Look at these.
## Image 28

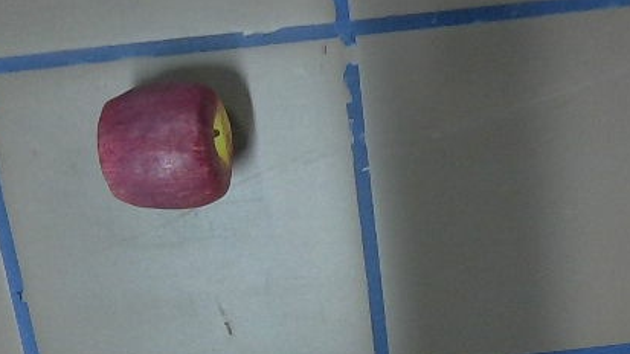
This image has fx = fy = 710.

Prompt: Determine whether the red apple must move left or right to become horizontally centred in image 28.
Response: right

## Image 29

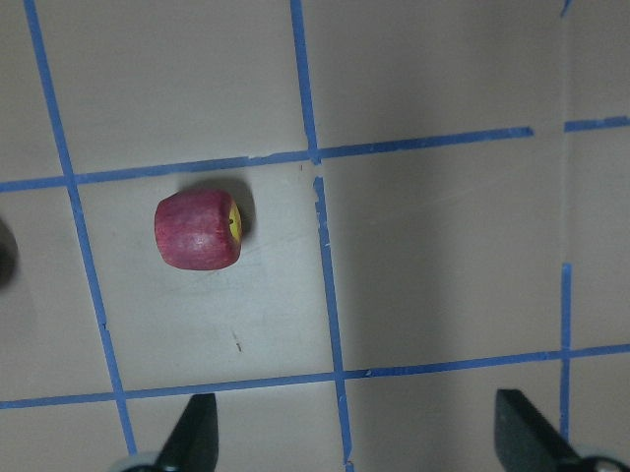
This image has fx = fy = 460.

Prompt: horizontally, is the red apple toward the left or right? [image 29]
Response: left

